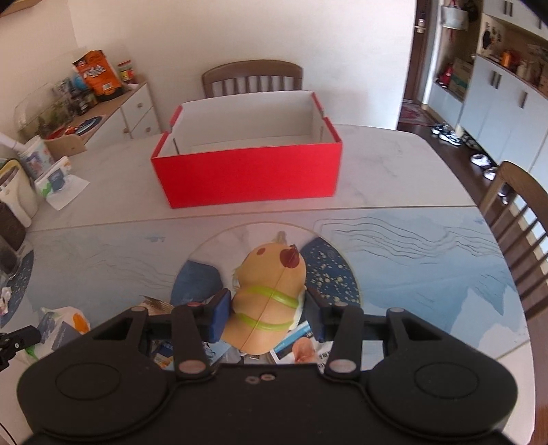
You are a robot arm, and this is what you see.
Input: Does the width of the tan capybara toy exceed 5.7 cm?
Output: no
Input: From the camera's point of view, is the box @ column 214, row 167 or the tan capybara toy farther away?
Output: the box
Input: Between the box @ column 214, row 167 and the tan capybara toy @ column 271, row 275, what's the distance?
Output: 25.9 cm
